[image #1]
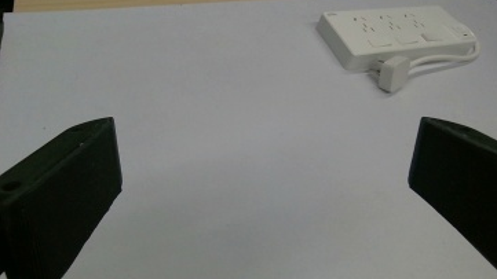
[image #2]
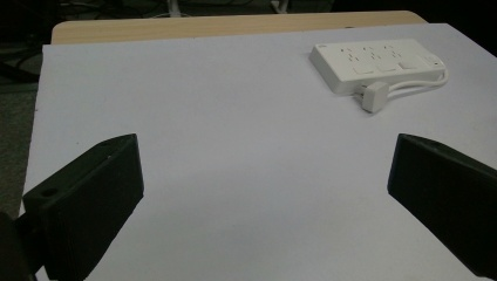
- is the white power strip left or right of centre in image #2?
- Right
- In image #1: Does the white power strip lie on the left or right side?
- Right
